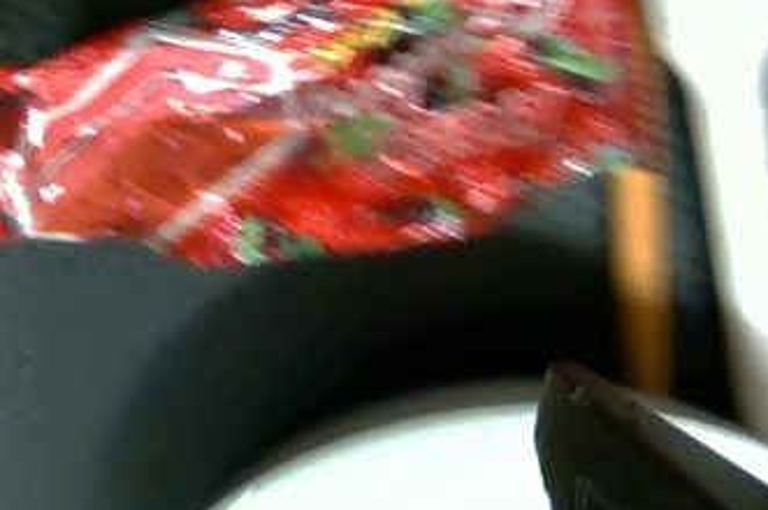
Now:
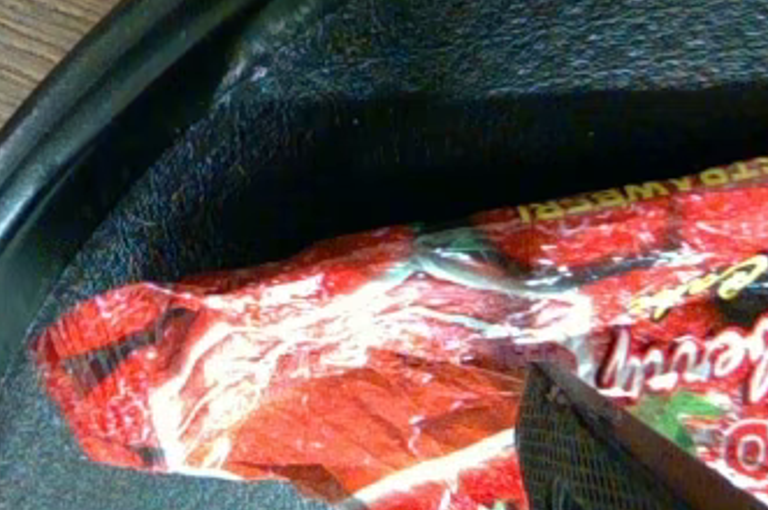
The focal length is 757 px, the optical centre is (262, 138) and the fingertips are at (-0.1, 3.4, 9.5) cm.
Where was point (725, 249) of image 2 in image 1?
[359, 3]
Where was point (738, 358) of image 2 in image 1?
[393, 86]
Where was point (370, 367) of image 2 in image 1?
[153, 136]
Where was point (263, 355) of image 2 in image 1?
[77, 135]
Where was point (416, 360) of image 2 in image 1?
[182, 125]
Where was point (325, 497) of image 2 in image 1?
[143, 240]
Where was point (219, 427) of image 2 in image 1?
[57, 198]
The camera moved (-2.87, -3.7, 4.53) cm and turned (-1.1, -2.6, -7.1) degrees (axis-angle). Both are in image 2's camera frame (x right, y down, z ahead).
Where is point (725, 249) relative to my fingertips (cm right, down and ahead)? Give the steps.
Same point in image 1: (359, 3)
Lens distortion: small
Without the rotation = (359, 3) rotated by (1.1, 2.6, 7.1) degrees = (412, 2)
Parallax in x = 412 - 725 = -313 px
Pixels from centre = 412 - 262 = 150 px
Depth = (focal length * move right - pixels from centre * move ahead) / parallax = (757 * (-2.87) - 150 * 4.53) / (-313) = (-2172.59 - 679.5) / (-313) = -2852.09 / (-313) = 9.1 cm
Right of the camera = (x - centre x) * depth / focal length = (725 - 262) * 9.1 / 757 = 5.6 cm
Down from the camera = (y - centre y) * depth / focal length = (249 - 138) * 9.1 / 757 = 1.3 cm
From the fingertips = (right, down, depth) - fingertips = (5.6, 1.3, 9.1) - (-0.1, 3.4, 9.5) = (5.7, -2.1, -0.4) cm
Would the fingertips close on that exact spot? no
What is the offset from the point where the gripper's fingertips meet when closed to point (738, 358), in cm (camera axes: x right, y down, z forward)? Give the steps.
Same point in image 1: (393, 86)
Lens distortion: small
Without the rotation = (393, 86) rotated by (1.1, 2.6, 7.1) degrees = (435, 90)
Parallax in x = 435 - 738 = -303 px
Pixels from centre = 435 - 262 = 173 px
Depth = (focal length * move right - pixels from centre * move ahead) / parallax = (757 * (-2.87) - 173 * 4.53) / (-303) = (-2172.59 - 783.69) / (-303) = -2956.28 / (-303) = 9.8 cm
Right of the camera = (x - centre x) * depth / focal length = (738 - 262) * 9.8 / 757 = 6.2 cm
Down from the camera = (y - centre y) * depth / focal length = (358 - 138) * 9.8 / 757 = 2.8 cm
From the fingertips = (right, down, depth) - fingertips = (6.2, 2.8, 9.8) - (-0.1, 3.4, 9.5) = (6.3, -0.6, 0.3) cm
Would the fingertips close on that exact spot? no
